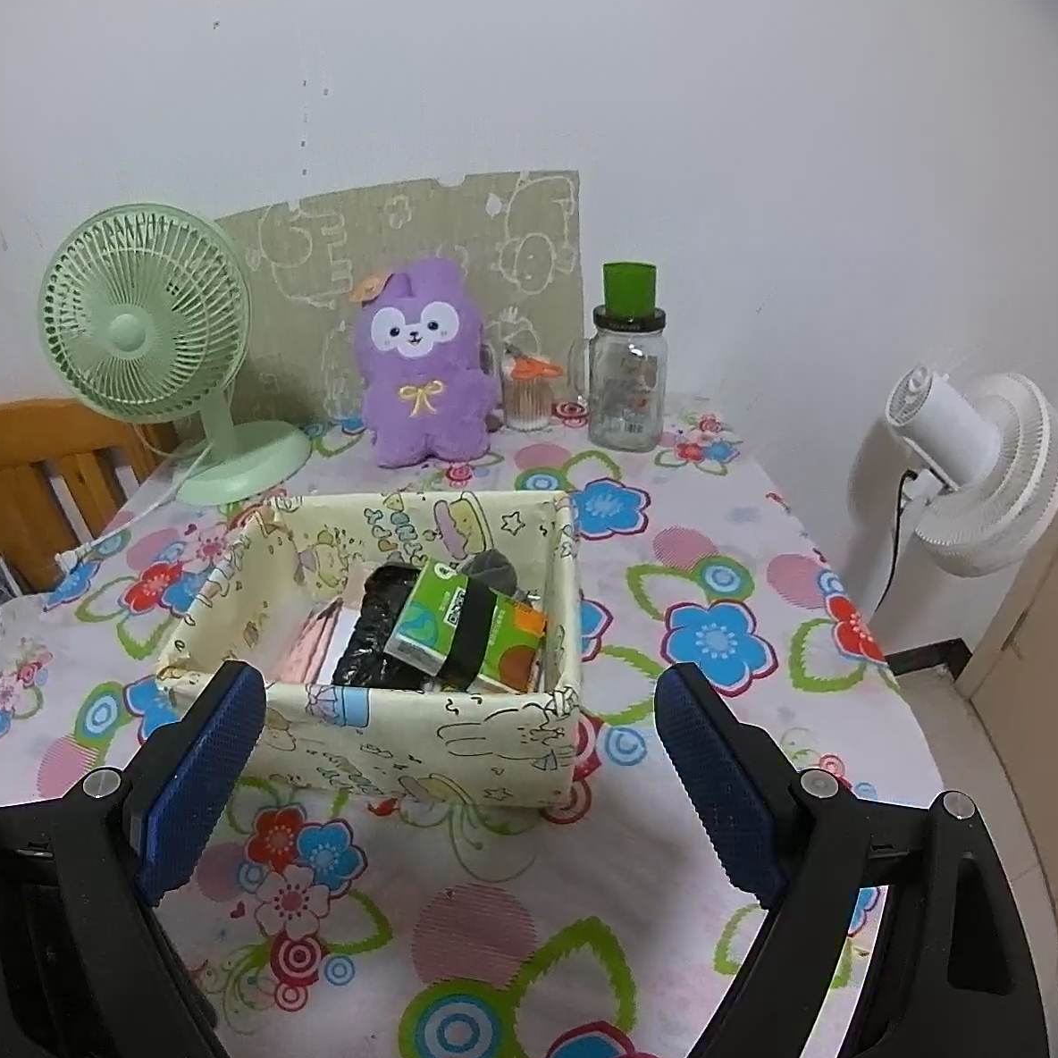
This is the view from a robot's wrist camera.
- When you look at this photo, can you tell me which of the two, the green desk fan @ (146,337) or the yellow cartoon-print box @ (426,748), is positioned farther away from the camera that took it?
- the green desk fan
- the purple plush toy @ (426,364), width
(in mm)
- 128 mm
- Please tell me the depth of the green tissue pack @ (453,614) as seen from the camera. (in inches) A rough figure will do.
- 11 in
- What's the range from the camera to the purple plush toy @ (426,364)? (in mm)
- 533 mm
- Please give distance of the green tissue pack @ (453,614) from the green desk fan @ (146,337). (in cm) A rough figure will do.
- 36 cm
